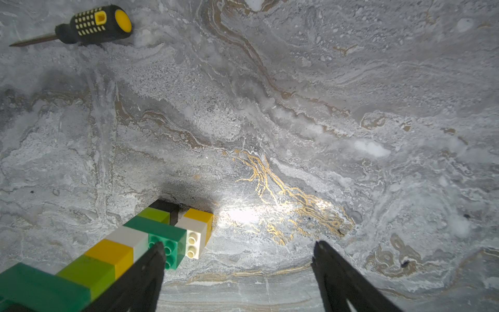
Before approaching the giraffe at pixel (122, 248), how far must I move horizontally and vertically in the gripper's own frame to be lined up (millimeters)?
108 millimetres left and 53 millimetres down
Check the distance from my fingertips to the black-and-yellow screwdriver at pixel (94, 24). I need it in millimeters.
246 millimetres
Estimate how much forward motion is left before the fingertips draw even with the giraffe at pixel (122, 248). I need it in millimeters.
40 millimetres
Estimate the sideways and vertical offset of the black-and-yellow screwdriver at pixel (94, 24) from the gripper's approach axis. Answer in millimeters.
154 millimetres left and 118 millimetres up
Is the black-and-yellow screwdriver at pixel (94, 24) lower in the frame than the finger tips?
no
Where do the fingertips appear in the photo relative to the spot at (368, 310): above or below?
above
